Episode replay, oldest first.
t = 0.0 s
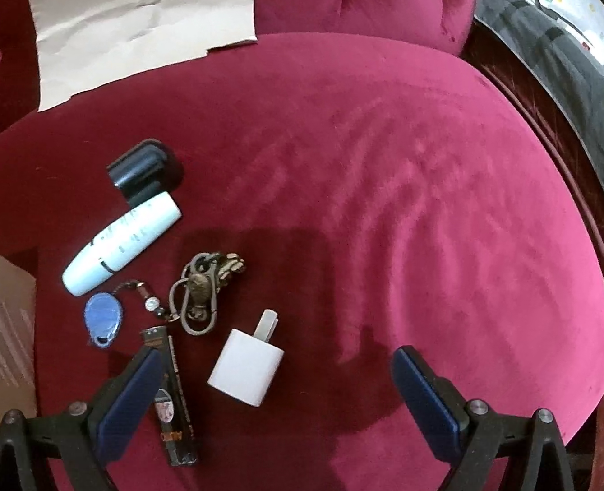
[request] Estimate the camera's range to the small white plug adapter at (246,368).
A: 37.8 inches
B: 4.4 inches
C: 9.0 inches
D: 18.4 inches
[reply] B
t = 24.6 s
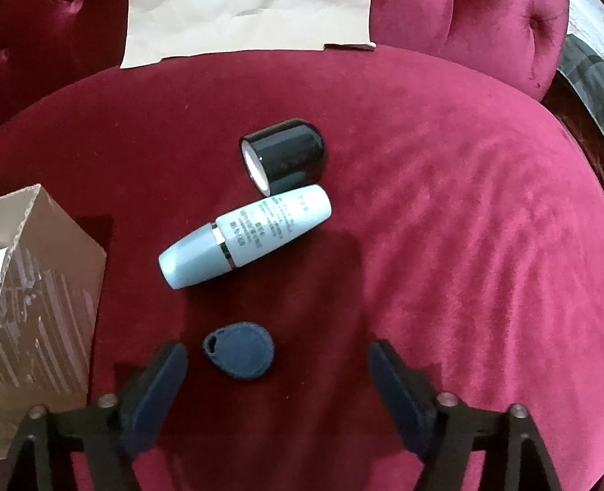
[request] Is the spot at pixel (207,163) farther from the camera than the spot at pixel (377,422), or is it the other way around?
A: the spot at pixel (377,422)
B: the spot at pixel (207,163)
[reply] B
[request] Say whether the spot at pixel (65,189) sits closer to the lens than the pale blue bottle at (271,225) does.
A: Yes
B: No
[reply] B
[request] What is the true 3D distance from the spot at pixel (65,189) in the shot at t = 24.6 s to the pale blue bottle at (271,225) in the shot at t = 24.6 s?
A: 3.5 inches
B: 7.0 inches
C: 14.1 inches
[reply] B
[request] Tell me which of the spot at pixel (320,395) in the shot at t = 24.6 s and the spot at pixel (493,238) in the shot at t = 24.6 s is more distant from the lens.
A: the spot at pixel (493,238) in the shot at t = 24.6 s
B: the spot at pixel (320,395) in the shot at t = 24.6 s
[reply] A
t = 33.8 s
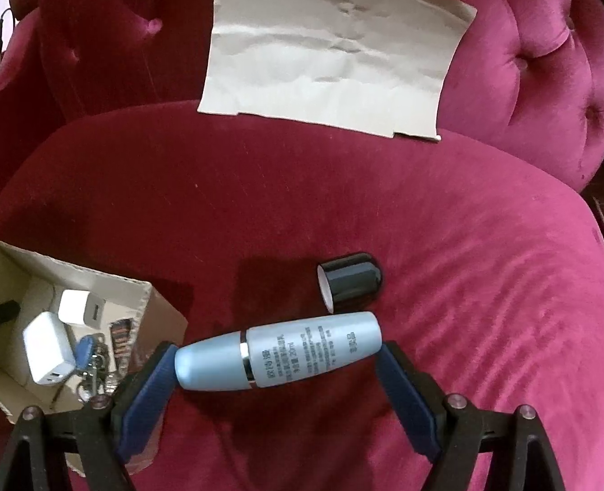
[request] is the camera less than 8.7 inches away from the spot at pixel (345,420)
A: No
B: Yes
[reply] B
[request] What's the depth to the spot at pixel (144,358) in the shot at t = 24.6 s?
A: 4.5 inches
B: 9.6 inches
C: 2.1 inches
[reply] A
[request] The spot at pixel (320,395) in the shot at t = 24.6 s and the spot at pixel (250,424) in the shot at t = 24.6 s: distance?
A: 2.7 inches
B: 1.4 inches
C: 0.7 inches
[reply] B
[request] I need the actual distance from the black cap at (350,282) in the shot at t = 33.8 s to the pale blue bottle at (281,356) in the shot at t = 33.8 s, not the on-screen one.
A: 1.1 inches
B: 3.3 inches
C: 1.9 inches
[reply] B
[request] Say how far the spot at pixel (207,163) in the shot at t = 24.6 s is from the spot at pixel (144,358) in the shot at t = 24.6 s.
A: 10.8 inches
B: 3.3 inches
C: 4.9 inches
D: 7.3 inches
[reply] C
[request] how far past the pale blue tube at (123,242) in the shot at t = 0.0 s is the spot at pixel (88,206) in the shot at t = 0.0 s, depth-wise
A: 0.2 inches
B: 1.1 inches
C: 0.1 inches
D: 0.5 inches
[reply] B
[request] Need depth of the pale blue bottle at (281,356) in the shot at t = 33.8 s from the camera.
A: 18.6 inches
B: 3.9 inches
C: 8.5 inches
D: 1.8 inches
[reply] B
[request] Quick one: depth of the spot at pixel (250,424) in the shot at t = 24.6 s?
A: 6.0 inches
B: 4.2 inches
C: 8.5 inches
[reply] B
